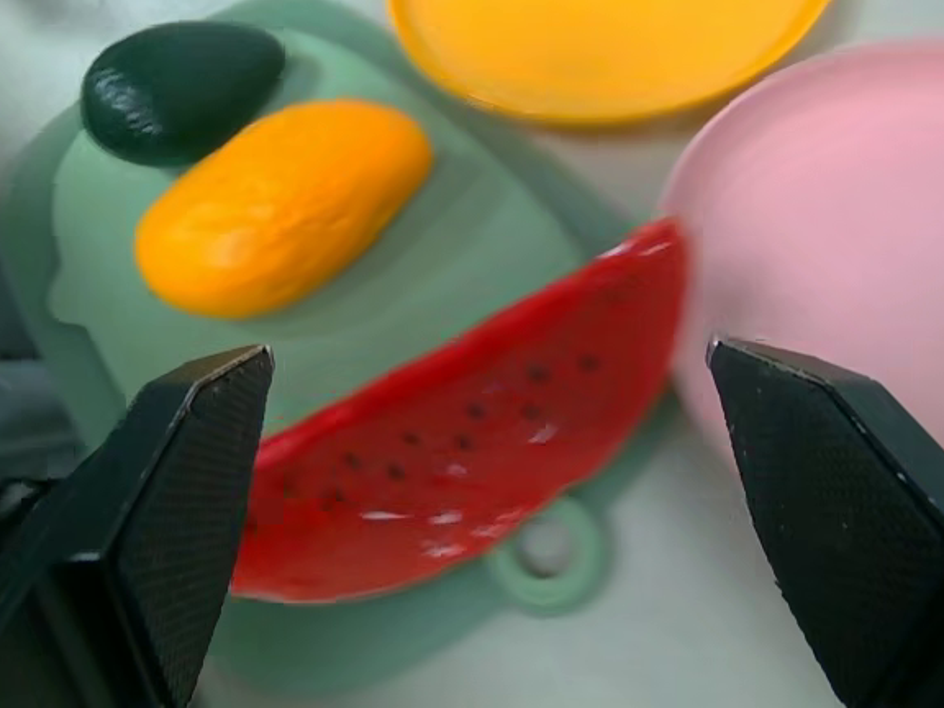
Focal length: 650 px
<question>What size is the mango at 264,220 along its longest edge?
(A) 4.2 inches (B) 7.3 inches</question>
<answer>(A)</answer>
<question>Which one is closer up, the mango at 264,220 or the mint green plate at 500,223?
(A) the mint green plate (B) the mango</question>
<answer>(B)</answer>
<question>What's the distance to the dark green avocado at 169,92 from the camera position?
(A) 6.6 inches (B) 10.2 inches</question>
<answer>(B)</answer>
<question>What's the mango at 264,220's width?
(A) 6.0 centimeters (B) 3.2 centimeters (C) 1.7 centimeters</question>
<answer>(A)</answer>
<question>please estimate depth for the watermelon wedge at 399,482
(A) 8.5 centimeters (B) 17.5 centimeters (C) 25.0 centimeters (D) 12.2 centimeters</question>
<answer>(B)</answer>
